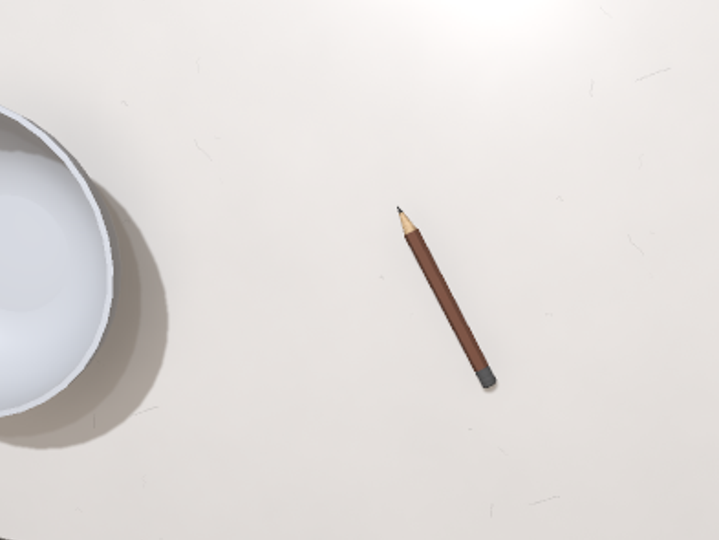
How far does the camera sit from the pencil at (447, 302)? About 399 millimeters.
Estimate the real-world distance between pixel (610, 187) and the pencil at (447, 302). About 104 millimeters.
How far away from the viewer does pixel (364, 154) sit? About 409 millimeters.
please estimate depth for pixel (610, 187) About 385 millimeters.
